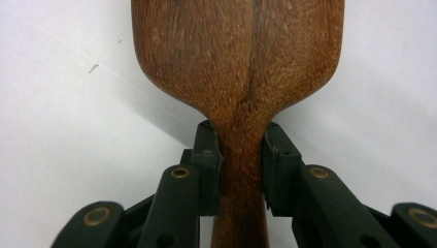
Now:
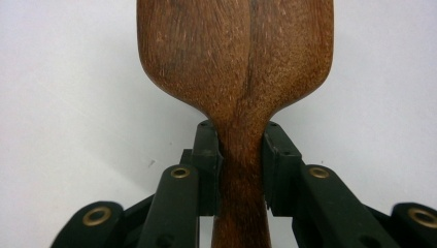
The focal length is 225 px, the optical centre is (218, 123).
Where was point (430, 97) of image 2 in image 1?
out of view
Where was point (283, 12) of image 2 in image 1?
moved
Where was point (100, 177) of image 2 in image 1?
[21, 83]
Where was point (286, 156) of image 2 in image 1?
on the gripper
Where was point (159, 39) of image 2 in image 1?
moved
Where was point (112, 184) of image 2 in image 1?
[40, 93]
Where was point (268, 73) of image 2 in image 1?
moved
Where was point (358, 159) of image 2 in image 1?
[379, 68]
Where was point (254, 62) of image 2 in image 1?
moved
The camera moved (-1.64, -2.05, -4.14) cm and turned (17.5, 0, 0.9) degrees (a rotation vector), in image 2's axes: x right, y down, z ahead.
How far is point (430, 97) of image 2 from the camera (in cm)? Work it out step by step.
Match in image 1: out of view, so can't triangulate
Depth: about 19.5 cm
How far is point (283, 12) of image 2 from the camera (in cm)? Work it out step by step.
Match in image 1: it moved, so can't triangulate
Depth: about 7.1 cm
